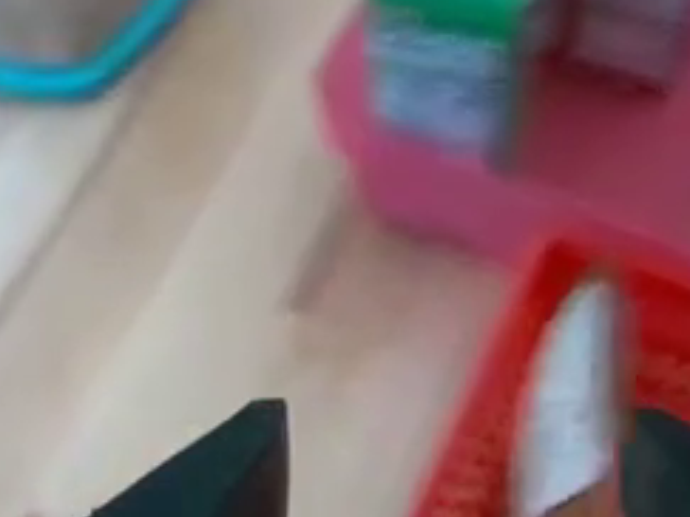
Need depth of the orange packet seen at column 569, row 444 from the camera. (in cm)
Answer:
It's about 19.9cm away.
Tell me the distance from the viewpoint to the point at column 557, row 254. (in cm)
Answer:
25.9cm.
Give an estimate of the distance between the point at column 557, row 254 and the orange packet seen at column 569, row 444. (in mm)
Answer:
approx 74mm
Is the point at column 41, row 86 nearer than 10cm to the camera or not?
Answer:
no
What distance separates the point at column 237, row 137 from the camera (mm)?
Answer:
It's roughly 355mm from the lens.
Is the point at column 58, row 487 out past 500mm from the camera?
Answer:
no
